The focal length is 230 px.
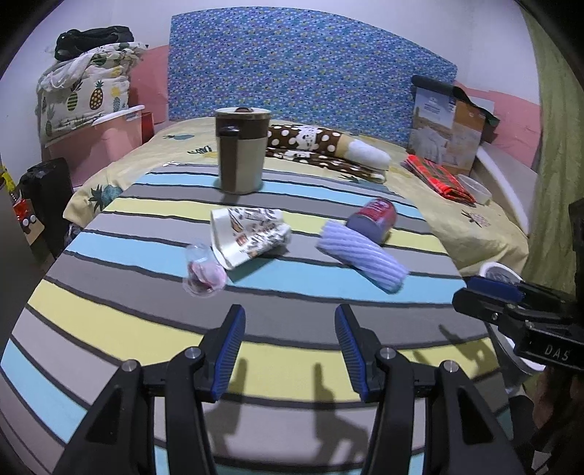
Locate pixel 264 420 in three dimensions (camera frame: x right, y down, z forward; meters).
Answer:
(-0.017, 0.115, 0.122)

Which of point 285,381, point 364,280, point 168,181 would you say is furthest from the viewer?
point 168,181

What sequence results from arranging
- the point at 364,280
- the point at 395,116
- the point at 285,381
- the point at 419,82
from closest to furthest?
1. the point at 285,381
2. the point at 364,280
3. the point at 419,82
4. the point at 395,116

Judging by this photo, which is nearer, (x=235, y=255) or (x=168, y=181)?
(x=235, y=255)

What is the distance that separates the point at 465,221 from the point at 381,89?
102.4cm

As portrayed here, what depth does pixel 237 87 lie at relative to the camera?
1061 mm

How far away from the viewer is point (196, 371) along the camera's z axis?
0.067 m

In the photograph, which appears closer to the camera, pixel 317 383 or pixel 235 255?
pixel 317 383

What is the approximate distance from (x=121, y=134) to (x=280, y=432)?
1.150 metres

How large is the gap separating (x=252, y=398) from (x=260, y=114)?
0.335m

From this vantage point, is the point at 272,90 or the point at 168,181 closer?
the point at 168,181

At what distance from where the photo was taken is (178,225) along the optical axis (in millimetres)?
269

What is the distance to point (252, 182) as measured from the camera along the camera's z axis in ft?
1.140

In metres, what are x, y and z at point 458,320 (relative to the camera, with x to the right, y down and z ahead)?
(0.202, 0.081, 0.205)

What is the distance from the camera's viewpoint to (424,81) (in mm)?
846

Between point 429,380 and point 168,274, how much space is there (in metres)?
0.228

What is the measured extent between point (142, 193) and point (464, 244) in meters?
0.867

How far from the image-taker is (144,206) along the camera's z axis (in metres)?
0.293

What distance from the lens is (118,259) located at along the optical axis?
0.209 m

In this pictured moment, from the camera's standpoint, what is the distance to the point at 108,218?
26.1cm

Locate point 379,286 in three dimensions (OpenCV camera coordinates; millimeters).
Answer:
(99, 38, 234)

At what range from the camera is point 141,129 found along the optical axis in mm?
879

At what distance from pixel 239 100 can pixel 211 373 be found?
4.755ft
